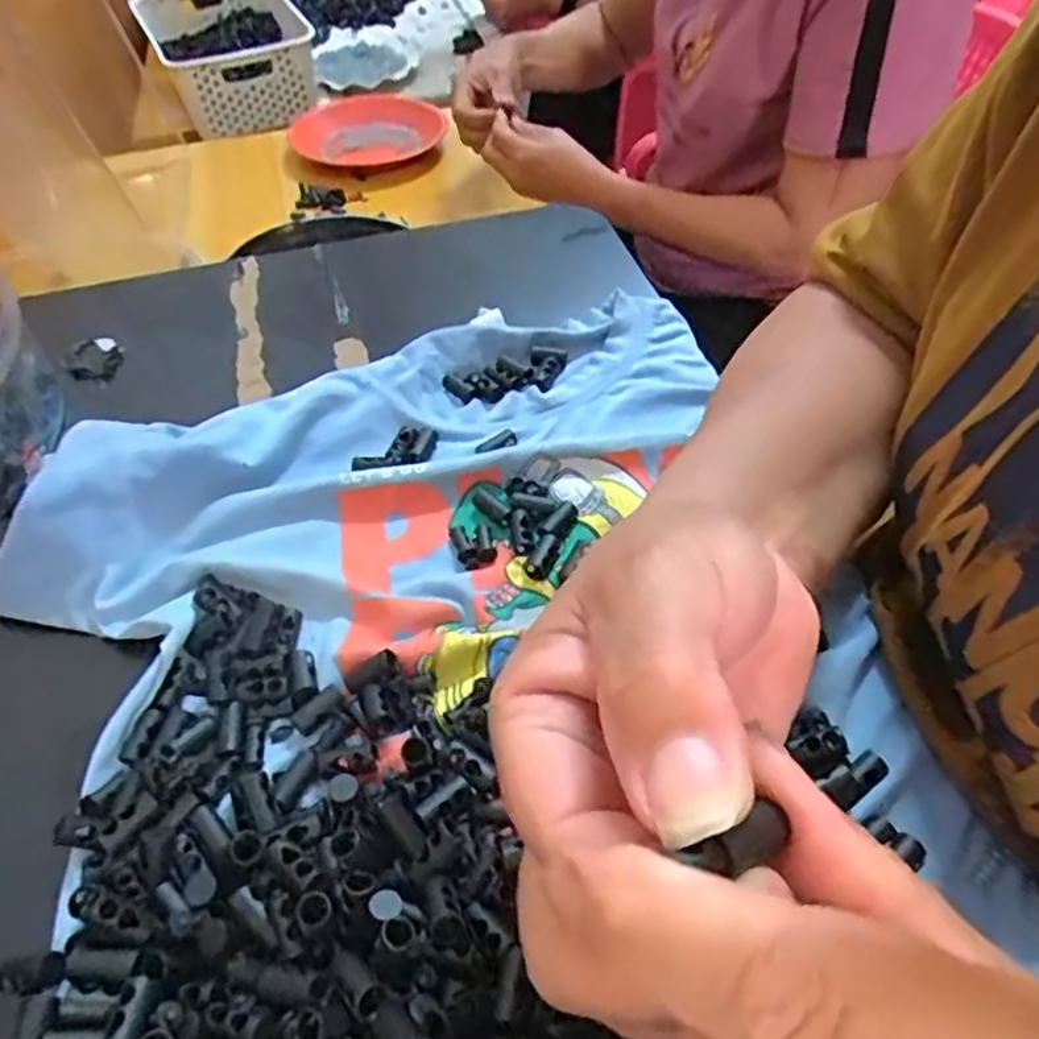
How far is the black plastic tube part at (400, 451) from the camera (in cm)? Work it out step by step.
Edge pixels: (354, 457), (436, 447)
Actual size ~ 3.7 cm
Size in the image = sqrt((436 - 354)**2 + (457 - 447)**2) = 83 px
Focal length ~ 770 px
Distance from the camera = focal length * actual size / size in the image = 770 * 3.7 / 83 = 34.3 cm
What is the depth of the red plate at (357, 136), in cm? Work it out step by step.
Edge pixels: (287, 137), (448, 126)
Actual size ~ 21.1 cm
Size in the image = sqrt((448 - 287)**2 + (137 - 126)**2) = 161 px
Distance from the camera = focal length * actual size / size in the image = 770 * 21.1 / 161 = 100.9 cm
